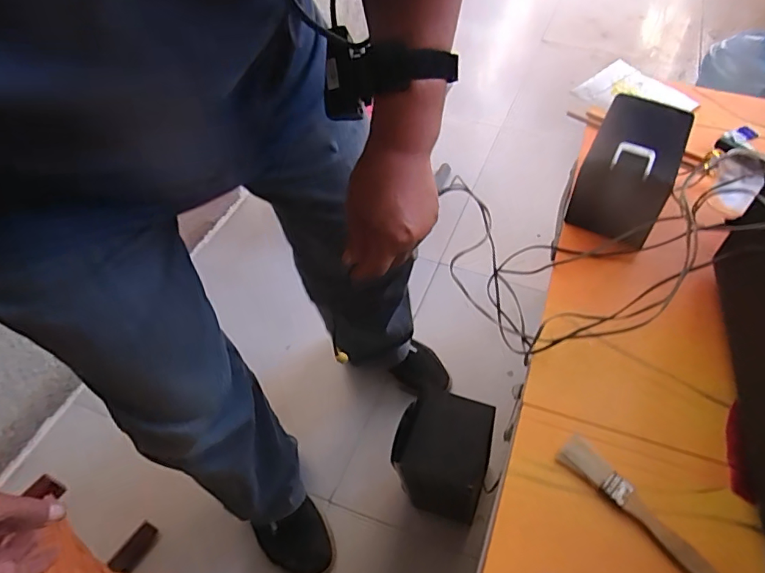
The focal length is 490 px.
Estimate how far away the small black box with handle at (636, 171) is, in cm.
56.4
